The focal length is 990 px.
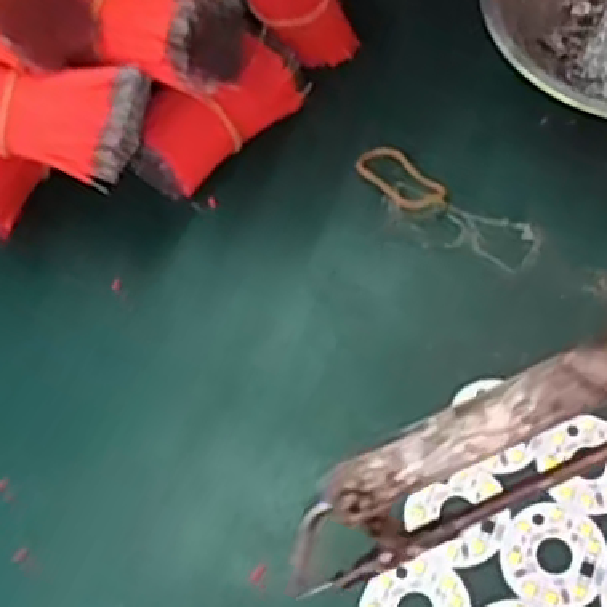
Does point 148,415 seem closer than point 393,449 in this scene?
No

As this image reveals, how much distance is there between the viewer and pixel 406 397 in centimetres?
32.4

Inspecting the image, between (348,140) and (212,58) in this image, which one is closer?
(212,58)

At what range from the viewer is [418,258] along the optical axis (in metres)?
0.350

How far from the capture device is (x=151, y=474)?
0.324 metres

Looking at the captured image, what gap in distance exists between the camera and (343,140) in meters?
0.395

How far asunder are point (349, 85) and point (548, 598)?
215mm

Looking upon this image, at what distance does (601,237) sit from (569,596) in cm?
12.6

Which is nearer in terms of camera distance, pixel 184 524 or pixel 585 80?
pixel 184 524

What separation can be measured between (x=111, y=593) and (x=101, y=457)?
0.140 ft

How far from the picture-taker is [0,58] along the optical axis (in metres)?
0.331

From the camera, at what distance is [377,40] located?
1.357ft

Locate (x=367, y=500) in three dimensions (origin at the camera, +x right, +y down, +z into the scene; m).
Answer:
(0.014, 0.041, 0.213)

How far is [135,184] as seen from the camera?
375 mm

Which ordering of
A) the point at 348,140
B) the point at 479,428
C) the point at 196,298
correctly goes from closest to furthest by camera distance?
the point at 479,428
the point at 196,298
the point at 348,140

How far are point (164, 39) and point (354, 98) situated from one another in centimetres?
10.0

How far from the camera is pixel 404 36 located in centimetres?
41.9

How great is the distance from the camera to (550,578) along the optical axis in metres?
0.288

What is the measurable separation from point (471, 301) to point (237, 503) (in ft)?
0.334

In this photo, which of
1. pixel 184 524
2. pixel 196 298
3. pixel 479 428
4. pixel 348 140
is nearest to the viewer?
pixel 479 428

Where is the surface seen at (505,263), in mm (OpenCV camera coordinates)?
(71, -14, 343)

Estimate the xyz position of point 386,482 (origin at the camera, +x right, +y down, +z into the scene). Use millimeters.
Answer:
(18, 38, 212)
